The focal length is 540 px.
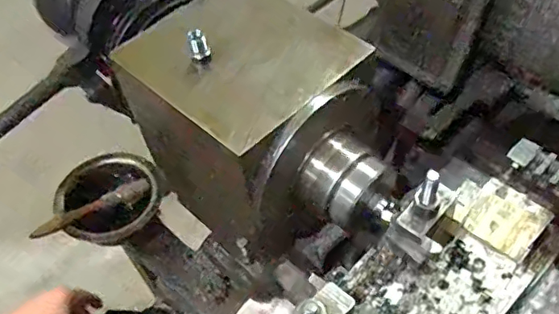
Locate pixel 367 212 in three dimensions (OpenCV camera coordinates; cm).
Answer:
(7.3, 4.7, 44.5)

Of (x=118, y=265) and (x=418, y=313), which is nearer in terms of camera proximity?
(x=418, y=313)

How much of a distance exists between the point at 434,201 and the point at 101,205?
44.5 centimetres

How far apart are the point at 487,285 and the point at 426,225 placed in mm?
68

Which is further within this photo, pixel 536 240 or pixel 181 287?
pixel 181 287

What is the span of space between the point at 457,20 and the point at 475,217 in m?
0.222

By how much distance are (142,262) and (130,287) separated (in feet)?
2.946

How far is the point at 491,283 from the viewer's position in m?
0.415

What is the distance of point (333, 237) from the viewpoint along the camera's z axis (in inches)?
22.16

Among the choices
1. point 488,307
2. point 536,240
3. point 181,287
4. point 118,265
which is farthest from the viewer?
point 118,265

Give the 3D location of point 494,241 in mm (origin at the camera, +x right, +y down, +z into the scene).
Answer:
(196, 78, 484)

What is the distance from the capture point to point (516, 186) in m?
0.516

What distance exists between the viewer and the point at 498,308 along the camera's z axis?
0.401 metres

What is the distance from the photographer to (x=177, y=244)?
0.713 meters

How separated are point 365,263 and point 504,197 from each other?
0.174m

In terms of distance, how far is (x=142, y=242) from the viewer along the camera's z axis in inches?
27.98

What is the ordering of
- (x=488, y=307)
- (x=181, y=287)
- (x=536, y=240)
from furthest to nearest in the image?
(x=181, y=287) > (x=536, y=240) > (x=488, y=307)

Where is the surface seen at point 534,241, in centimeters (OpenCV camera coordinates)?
(23.1, 7.7, 48.0)

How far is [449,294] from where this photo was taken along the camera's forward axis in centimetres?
41.4

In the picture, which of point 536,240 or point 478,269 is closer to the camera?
point 478,269

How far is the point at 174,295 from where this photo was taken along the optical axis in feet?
2.277

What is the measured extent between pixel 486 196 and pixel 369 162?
15.1 cm

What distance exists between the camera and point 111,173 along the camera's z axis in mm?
701
